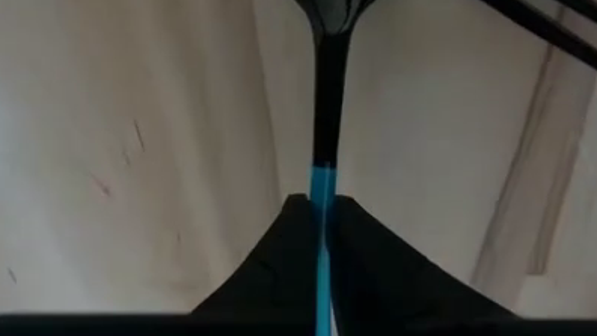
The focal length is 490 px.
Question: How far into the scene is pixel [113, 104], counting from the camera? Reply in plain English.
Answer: Pixel [113, 104] sits about 11.0 centimetres away.

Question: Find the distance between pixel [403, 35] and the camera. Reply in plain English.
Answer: Approximately 9.5 centimetres.

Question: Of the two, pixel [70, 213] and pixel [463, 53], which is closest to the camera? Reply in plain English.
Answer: That's pixel [463, 53].

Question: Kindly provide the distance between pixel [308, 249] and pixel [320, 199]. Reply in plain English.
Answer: 2.5 centimetres or so.

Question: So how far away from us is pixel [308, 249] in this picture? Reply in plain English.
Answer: That's 7.8 centimetres.

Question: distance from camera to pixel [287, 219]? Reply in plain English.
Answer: About 9.2 centimetres.

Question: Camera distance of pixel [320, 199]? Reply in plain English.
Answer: The depth is 10.2 centimetres.

